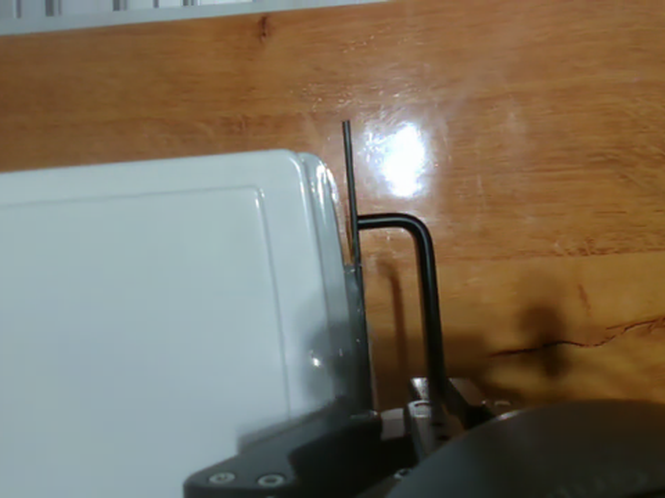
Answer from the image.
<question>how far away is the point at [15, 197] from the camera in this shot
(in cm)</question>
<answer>Maybe 19.8 centimeters.</answer>
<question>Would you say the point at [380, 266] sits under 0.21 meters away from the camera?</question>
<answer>No</answer>
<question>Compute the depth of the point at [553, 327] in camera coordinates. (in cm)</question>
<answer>Its depth is about 38.7 centimeters.</answer>
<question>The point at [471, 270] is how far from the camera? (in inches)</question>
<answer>About 15.3 inches.</answer>
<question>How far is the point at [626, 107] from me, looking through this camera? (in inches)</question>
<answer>Roughly 15.1 inches.</answer>
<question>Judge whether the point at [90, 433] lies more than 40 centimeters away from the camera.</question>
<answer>No</answer>
